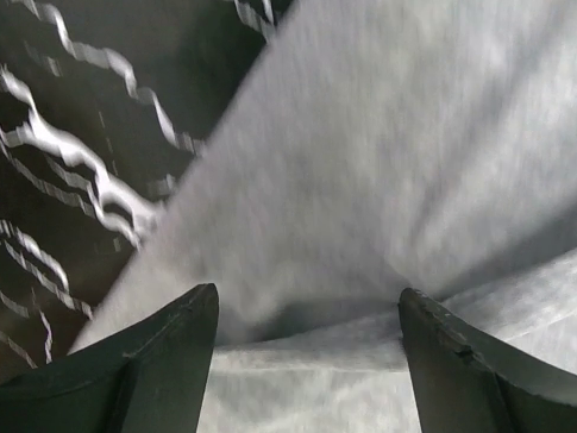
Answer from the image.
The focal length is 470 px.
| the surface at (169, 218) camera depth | 6.5 inches |
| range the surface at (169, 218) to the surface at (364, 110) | 3.1 inches |
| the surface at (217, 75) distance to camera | 5.4 inches |
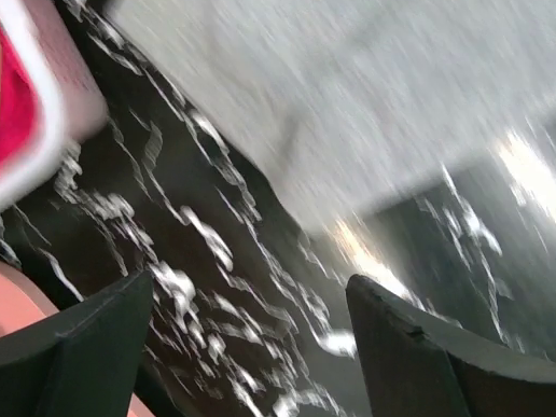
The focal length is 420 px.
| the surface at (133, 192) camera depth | 13.2 inches |
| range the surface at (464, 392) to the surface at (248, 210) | 10.0 inches |
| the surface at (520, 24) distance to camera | 9.9 inches |
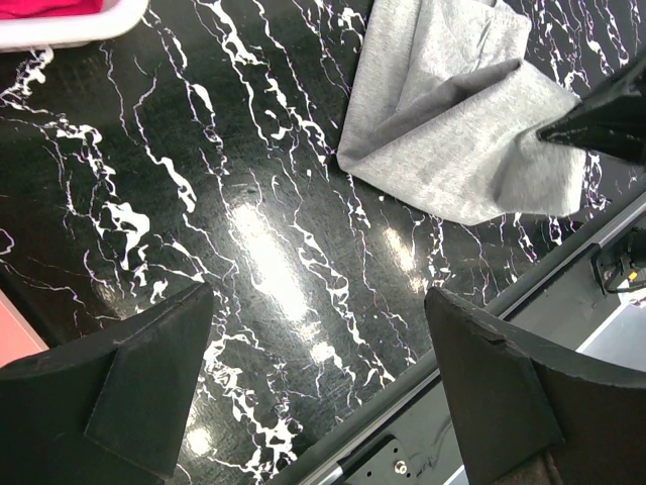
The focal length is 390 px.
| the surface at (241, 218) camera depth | 14.8 inches |
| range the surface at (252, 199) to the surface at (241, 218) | 0.8 inches |
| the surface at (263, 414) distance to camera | 15.5 inches |
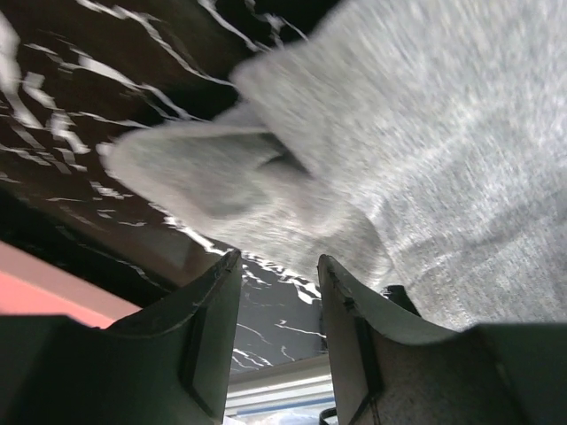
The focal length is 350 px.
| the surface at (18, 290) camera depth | 7.6 inches |
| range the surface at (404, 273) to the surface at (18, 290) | 8.2 inches |
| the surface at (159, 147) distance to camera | 5.1 inches |
